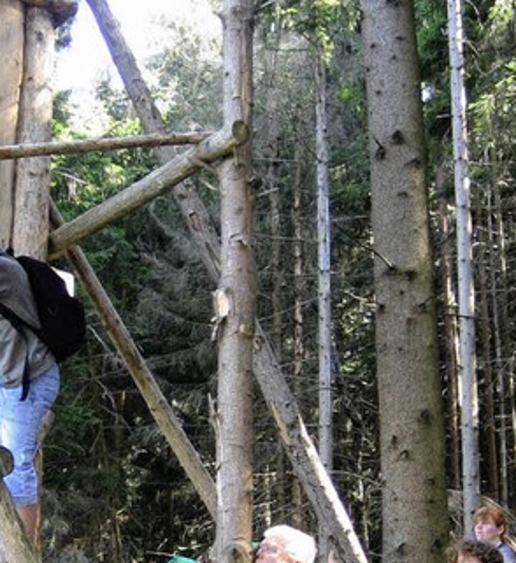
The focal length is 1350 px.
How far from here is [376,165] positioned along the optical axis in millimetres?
8780

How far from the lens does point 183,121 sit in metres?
27.9

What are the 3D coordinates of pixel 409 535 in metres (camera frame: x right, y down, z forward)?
(0.89, 1.50, 7.98)

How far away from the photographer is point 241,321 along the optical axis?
5.55 metres

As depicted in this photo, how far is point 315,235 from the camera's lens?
26.5m

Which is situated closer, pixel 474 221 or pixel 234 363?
pixel 234 363

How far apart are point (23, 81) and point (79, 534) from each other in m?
15.4

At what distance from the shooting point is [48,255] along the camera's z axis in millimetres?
7149

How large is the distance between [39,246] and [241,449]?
2201 millimetres

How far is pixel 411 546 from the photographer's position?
26.1 feet

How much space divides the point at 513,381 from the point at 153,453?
24.6 ft

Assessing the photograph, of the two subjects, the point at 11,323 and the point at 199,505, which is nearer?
the point at 11,323

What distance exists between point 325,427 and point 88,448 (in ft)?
14.3

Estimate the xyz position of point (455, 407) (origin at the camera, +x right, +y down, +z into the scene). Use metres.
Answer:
(3.64, 2.34, 25.14)

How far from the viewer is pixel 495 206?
2688cm

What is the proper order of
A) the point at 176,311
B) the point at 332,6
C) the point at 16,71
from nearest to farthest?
1. the point at 16,71
2. the point at 332,6
3. the point at 176,311

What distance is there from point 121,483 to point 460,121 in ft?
29.5

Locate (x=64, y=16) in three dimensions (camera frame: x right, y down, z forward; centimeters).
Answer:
(-115, -157, 795)

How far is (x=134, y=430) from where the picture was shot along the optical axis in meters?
24.0

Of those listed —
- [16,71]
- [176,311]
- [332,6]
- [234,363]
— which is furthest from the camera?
[176,311]

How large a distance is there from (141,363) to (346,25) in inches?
399

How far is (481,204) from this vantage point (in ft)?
91.7

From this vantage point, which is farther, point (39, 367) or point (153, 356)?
point (153, 356)
